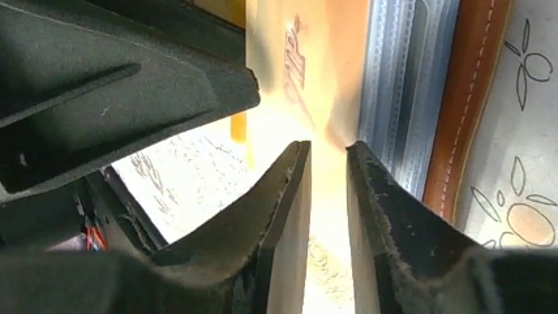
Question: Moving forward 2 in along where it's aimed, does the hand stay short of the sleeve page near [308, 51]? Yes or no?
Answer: No.

